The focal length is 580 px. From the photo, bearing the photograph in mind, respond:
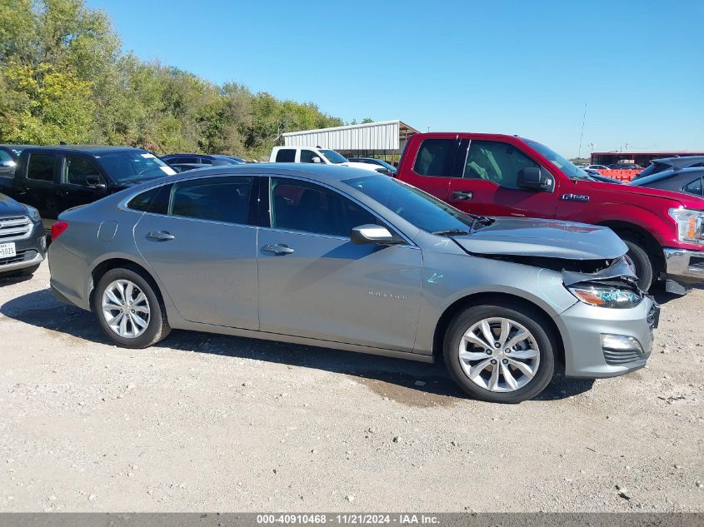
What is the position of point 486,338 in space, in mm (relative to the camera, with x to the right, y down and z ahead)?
(938, 521, 4027)

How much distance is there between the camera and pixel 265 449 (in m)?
3.50

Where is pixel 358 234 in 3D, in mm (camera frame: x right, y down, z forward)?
(47, -207, 4117)

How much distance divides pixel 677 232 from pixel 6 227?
26.1 ft

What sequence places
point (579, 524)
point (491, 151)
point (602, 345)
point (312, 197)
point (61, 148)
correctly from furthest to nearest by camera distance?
point (61, 148) → point (491, 151) → point (312, 197) → point (602, 345) → point (579, 524)

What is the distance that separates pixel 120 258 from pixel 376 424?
278 centimetres

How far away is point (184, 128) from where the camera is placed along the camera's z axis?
172ft

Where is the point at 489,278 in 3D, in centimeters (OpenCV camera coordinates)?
(94, 10, 396)

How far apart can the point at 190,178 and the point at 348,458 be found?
284 centimetres

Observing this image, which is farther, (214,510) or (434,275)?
(434,275)

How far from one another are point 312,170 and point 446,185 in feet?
9.99

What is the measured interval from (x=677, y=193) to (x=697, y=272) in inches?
38.9

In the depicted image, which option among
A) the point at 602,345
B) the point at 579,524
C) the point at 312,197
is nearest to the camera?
the point at 579,524

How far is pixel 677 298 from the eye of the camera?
698 cm

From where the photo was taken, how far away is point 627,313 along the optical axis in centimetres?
391

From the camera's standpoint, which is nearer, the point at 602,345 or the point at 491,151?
the point at 602,345

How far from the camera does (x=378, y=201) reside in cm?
449

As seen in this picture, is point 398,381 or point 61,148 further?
point 61,148

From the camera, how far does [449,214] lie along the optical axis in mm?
4984

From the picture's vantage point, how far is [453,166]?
742cm

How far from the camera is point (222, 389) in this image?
4352 mm

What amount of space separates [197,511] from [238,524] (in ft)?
0.82

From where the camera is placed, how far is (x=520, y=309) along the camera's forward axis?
3963mm
